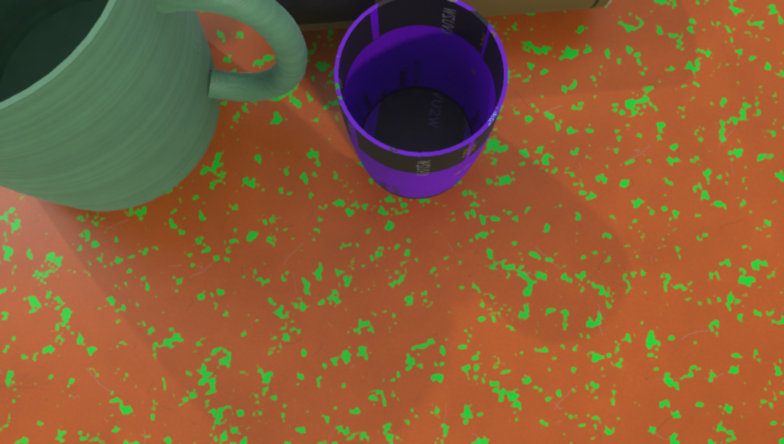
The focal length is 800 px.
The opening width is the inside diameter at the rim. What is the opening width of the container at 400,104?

around 4.8 centimeters

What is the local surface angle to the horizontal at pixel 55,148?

around 89 degrees

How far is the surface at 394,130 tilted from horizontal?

around 0 degrees

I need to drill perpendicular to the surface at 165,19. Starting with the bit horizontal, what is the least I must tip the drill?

around 1 degree

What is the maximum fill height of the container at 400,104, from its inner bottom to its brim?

around 6.8 centimeters

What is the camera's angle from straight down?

around 11 degrees

